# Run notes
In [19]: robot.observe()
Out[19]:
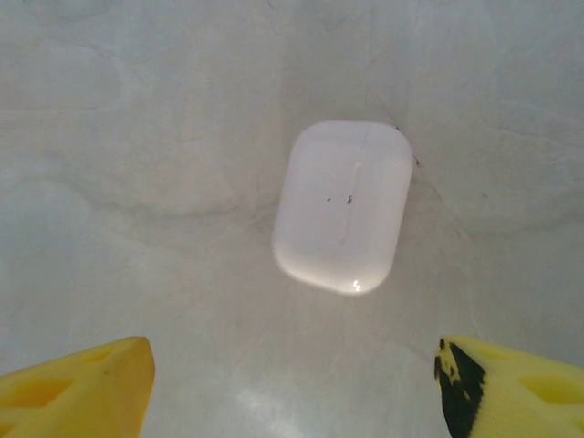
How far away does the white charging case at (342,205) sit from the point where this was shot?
12.1 cm

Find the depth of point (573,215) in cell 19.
11.1 cm

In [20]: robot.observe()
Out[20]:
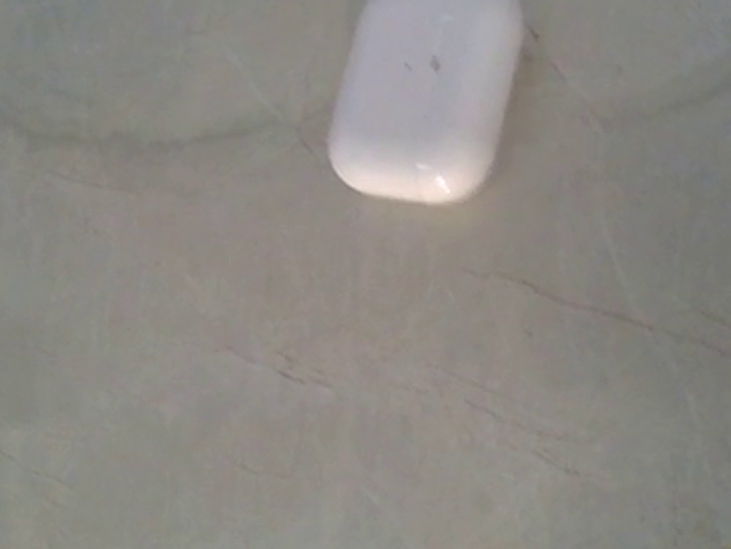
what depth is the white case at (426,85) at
19.2 cm

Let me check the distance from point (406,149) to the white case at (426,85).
1.6 cm

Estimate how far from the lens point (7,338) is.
25.7 cm

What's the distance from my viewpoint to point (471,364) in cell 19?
7.6 cm

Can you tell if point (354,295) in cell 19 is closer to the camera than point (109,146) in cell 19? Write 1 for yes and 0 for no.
1

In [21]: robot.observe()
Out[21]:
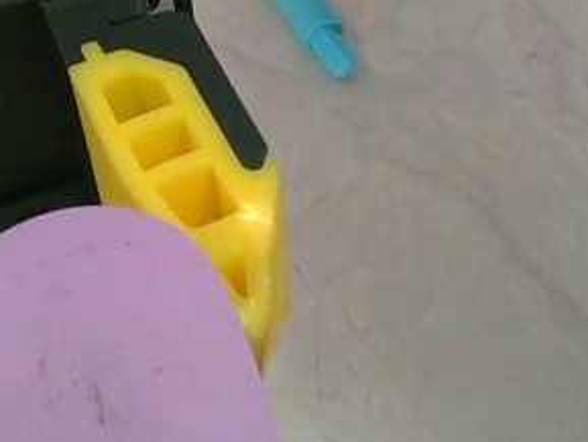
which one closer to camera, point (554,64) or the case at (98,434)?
The case at (98,434)

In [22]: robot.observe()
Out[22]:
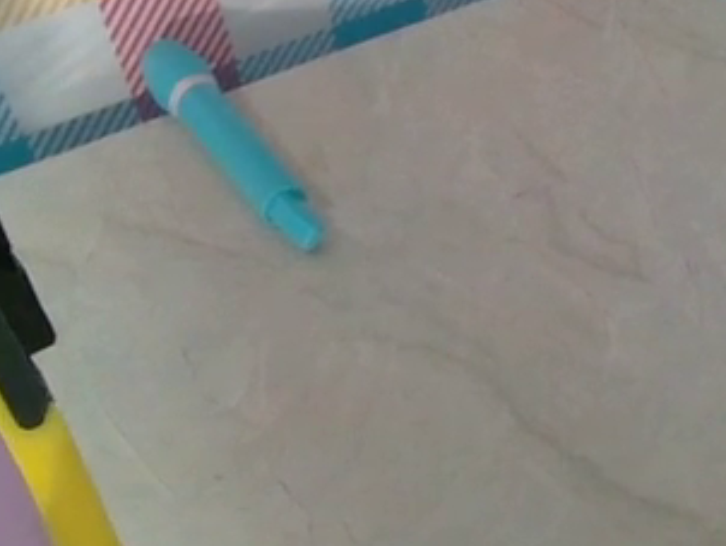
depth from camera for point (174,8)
73.1 cm

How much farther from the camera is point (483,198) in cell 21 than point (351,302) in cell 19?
36.4 cm

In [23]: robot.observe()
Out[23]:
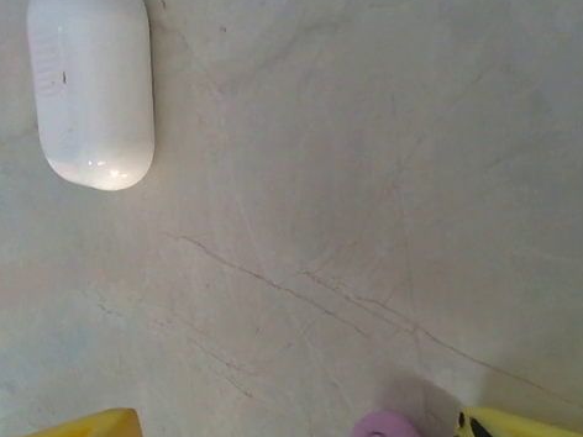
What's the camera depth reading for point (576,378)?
8.1 cm

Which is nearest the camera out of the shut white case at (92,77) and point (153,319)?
The shut white case at (92,77)

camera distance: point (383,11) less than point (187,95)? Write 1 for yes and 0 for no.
1

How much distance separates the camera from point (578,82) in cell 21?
55.7 cm

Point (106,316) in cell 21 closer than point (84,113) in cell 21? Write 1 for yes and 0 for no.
1

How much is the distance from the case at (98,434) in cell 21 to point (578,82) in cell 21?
53.0 cm

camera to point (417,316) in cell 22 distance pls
54.4 cm

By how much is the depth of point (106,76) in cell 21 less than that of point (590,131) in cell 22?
50.5 cm

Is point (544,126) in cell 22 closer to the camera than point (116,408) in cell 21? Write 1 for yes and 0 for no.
0

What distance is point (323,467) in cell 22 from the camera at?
48.1 cm

